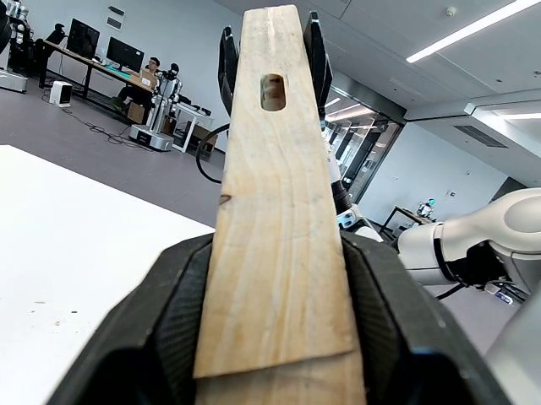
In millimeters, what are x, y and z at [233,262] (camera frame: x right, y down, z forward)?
(-12, 13, 76)

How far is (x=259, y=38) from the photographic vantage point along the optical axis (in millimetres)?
137

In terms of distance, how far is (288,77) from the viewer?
11.9cm

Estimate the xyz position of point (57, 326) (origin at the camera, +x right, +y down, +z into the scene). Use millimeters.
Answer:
(-228, 112, 267)

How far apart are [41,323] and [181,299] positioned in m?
0.31

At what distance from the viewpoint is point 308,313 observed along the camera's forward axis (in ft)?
0.23

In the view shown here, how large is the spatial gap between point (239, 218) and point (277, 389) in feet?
0.16

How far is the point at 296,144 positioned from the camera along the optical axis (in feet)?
0.33

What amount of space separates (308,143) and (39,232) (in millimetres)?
446

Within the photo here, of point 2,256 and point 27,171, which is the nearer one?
point 2,256

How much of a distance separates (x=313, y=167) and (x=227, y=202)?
1.33 inches

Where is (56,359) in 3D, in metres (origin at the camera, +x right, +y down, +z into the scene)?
(-0.207, 0.133, 0.239)

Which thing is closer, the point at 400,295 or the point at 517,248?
the point at 400,295

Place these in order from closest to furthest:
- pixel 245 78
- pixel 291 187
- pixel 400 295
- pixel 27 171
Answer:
pixel 400 295 → pixel 291 187 → pixel 245 78 → pixel 27 171

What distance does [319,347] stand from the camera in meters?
0.07

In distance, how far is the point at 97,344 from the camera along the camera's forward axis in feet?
0.16

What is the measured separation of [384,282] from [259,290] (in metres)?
0.03

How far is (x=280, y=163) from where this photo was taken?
0.10 m

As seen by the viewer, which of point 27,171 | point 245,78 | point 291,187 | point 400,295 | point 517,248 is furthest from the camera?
point 27,171

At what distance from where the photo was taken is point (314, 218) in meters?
0.08

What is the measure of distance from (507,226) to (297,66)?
29.5 cm

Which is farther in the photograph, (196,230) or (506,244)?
(196,230)

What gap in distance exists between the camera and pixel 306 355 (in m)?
0.06
